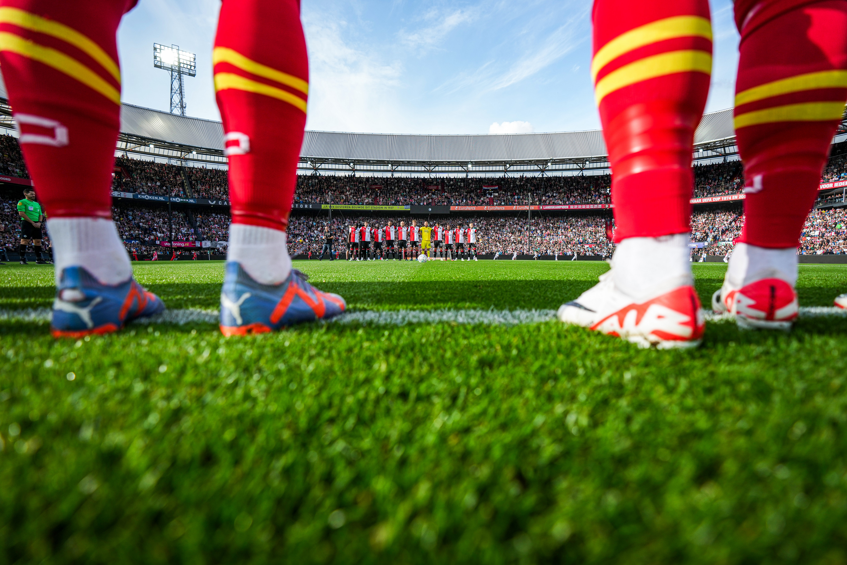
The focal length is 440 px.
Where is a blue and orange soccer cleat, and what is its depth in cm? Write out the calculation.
Position in the image: (271, 303)
Edge pixels: (220, 302), (345, 303)
Apparent size = sqrt((345 - 220)^2 + (303 - 302)^2) = 125 px
Real size: about 19.4 cm
Depth = focal length * real size / apparent size = 440 * 19.4 / 125 = 68.3 cm
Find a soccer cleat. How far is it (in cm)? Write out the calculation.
Position in the image: (639, 317)
Edge pixels: (561, 307), (705, 324)
Apparent size = sqrt((705 - 561)^2 + (324 - 307)^2) = 145 px
Real size: about 19.5 cm
Depth = focal length * real size / apparent size = 440 * 19.5 / 145 = 59.2 cm
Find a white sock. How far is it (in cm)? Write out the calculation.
Position in the image: (89, 248)
Edge pixels: (47, 225), (131, 270)
Apparent size = sqrt((131 - 47)^2 + (270 - 225)^2) = 95 px
Real size: about 14.4 cm
Depth = focal length * real size / apparent size = 440 * 14.4 / 95 = 66.7 cm
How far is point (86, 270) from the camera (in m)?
0.654
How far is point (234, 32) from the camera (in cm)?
67.8
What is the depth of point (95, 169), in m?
0.678
